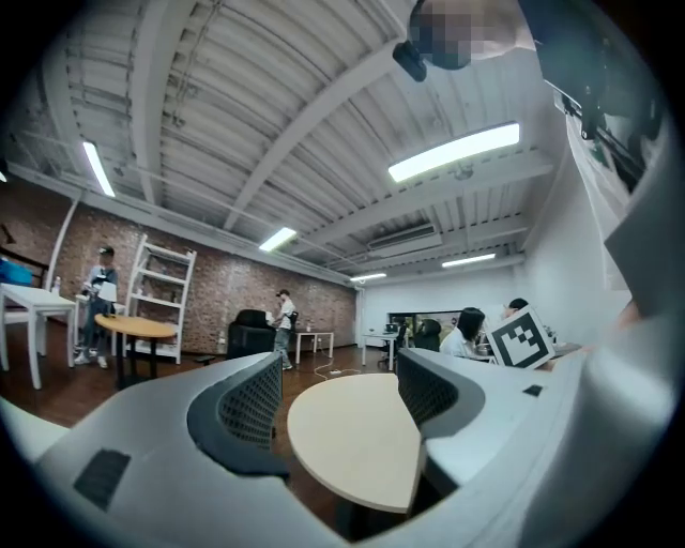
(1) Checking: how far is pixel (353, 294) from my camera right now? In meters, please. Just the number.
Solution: 6.93
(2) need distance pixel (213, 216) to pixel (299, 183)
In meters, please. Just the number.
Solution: 2.25
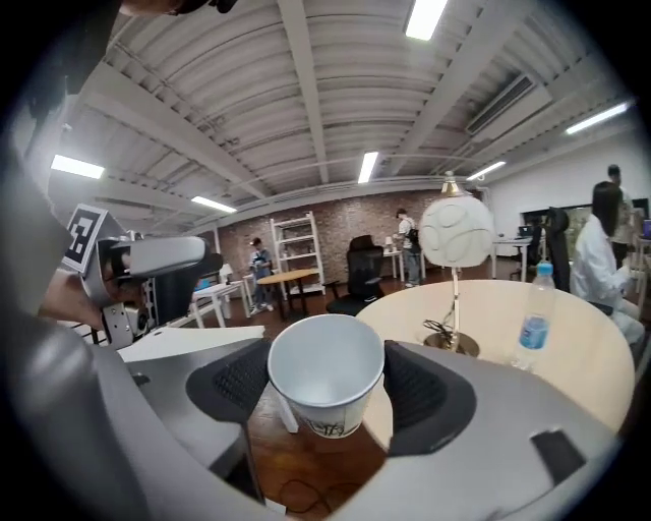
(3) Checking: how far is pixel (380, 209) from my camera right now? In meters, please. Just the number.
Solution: 4.05
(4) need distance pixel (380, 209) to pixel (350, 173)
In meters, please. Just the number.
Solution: 1.29
